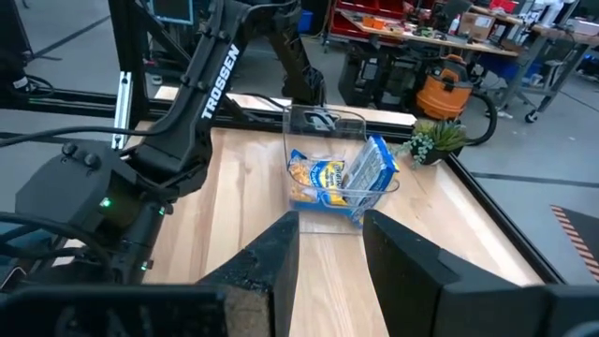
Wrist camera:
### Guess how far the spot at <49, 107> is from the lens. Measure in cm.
62.3cm.

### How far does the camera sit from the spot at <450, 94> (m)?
2.772m.

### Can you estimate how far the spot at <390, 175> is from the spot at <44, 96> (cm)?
71.3cm.

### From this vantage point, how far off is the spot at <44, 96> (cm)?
62.9cm.

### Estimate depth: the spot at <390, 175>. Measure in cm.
45.3cm.

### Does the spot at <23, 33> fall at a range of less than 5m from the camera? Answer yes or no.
Yes.

